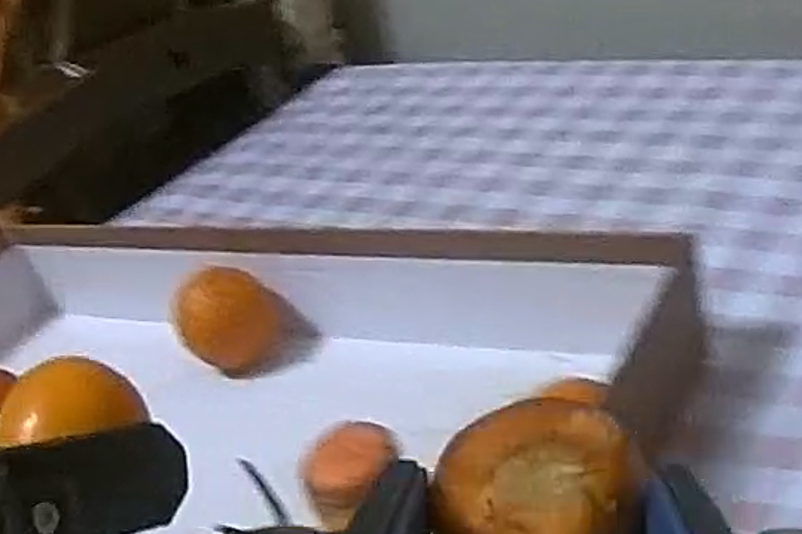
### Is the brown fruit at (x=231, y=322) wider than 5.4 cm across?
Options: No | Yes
No

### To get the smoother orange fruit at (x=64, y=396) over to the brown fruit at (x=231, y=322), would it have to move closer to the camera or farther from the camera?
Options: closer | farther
farther

